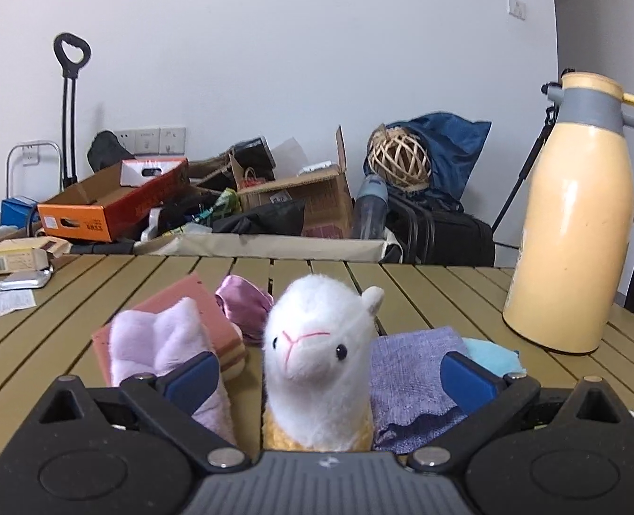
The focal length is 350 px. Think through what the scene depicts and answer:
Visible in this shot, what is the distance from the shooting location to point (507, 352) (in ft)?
0.829

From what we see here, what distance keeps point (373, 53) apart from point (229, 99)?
0.492 metres

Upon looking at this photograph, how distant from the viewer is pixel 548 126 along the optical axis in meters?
0.865

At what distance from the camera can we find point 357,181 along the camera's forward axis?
44.30 inches

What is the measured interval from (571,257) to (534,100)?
119.0 cm

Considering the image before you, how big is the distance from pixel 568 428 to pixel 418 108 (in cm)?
119.6

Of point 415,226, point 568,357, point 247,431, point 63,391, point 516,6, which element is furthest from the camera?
point 516,6

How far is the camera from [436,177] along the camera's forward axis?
0.953 m

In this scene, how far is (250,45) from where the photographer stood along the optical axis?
0.970 m

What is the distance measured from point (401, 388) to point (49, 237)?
605mm

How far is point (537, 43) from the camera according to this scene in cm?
104.3

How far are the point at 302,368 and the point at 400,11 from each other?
4.160 feet

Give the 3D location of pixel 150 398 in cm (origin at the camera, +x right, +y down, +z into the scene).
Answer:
(-4.3, 3.6, 7.8)

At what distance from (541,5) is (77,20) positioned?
6.061ft

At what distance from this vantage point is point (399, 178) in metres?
0.981

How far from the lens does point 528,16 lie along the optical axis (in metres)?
1.003

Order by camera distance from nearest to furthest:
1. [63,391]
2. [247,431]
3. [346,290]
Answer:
[63,391] → [346,290] → [247,431]

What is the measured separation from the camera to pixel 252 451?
197 millimetres

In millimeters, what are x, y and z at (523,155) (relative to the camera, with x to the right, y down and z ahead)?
(795, -405, 1158)

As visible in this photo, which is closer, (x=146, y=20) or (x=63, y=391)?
(x=63, y=391)

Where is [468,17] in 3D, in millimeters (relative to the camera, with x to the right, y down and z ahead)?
(553, -903, 998)

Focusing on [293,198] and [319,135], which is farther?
[319,135]

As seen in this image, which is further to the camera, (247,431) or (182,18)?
(182,18)
